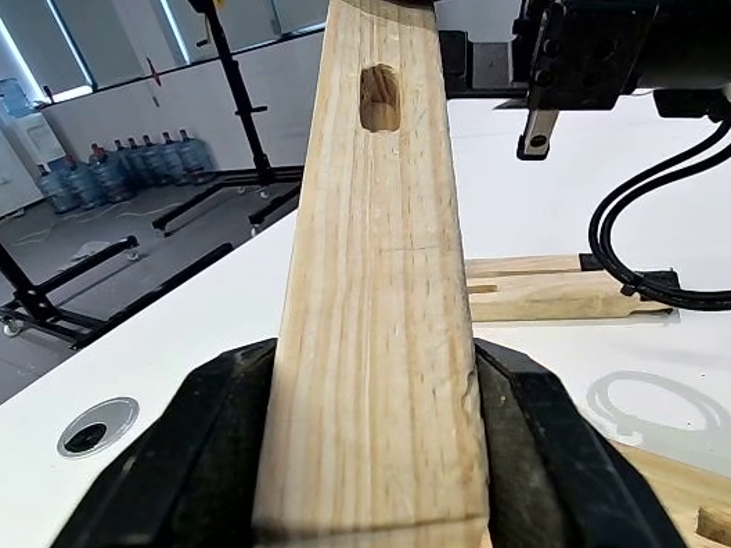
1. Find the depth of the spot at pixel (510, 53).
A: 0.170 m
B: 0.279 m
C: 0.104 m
A
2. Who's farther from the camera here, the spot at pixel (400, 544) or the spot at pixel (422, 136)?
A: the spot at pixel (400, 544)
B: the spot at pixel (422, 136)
B
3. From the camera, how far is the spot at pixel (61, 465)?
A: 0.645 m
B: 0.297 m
B
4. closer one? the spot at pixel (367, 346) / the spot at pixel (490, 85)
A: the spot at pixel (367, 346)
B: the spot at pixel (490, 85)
A
